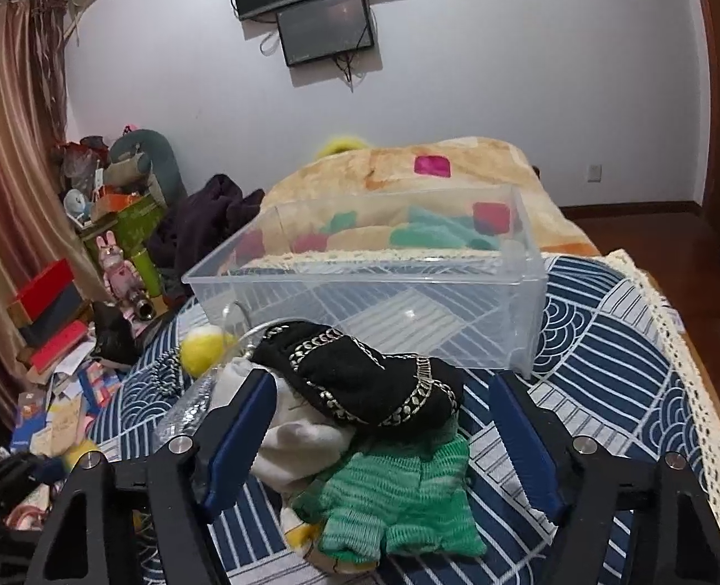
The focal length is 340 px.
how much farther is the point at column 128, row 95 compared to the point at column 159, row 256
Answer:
1.5ft.
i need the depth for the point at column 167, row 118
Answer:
4.7ft.
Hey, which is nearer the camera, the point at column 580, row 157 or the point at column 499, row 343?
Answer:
The point at column 499, row 343.
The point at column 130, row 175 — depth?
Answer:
4.6ft.
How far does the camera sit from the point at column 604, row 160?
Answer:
4.4ft.
